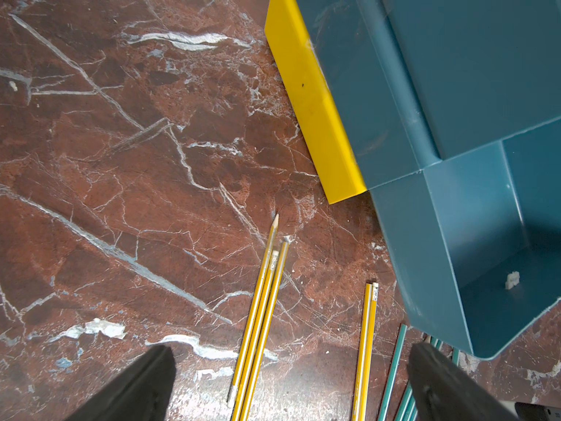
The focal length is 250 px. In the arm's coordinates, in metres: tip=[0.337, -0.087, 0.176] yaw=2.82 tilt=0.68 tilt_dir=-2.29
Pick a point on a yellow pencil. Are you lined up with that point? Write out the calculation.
Yellow pencil: pixel (274, 227)
Going straight down, the gripper lands at: (242, 295)
Gap right in the image ≈ 0.031 m
Gap up in the image ≈ 0.066 m
Image right, in the arm's axes = (cos(yaw), sin(yaw)) = (cos(2.82), sin(2.82)) = (-0.949, 0.316)
Image up, in the arm's axes = (-sin(yaw), cos(yaw)) = (-0.316, -0.949)
Move = gap right * image right + gap up * image up = 0.031 * (-0.949, 0.316) + 0.066 * (-0.316, -0.949) = (-0.050, -0.053) m
New position = tip + move = (0.337, -0.087) + (-0.050, -0.053) = (0.287, -0.140) m
Distance to move = sqrt((-0.050)^2 + (-0.053)^2) = 0.073 m
Lined up (within 0.02 m)? 0.073 >= 0.02, so no
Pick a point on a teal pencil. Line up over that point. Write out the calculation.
Teal pencil: pixel (402, 327)
Going straight down, the gripper lands at: (242, 295)
Gap right in the image ≈ 0.191 m
Gap up in the image ≈ -0.043 m
Image right, in the arm's axes = (cos(yaw), sin(yaw)) = (cos(2.82), sin(2.82)) = (-0.949, 0.316)
Image up, in the arm's axes = (-sin(yaw), cos(yaw)) = (-0.316, -0.949)
Move = gap right * image right + gap up * image up = 0.191 * (-0.949, 0.316) + (-0.043) * (-0.316, -0.949) = (-0.168, 0.101) m
New position = tip + move = (0.337, -0.087) + (-0.168, 0.101) = (0.169, 0.014) m
Distance to move = sqrt((-0.168)^2 + 0.101^2) = 0.196 m
Already lined up (within 0.02 m)? 0.196 >= 0.02, so no
